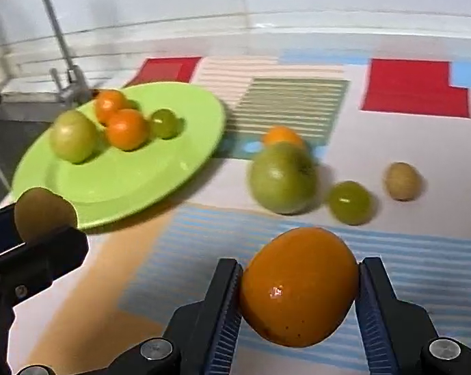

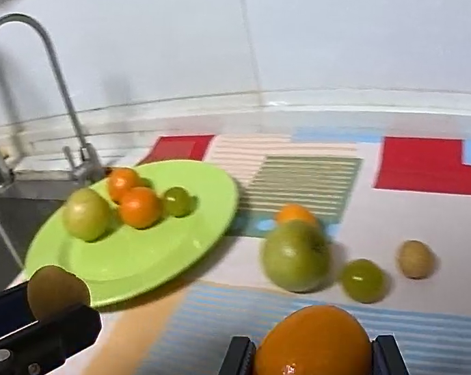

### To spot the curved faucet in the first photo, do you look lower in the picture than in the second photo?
No.

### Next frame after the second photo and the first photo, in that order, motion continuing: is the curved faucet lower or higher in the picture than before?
Higher.

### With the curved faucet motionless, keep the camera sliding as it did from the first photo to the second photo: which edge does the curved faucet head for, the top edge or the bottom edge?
The bottom edge.

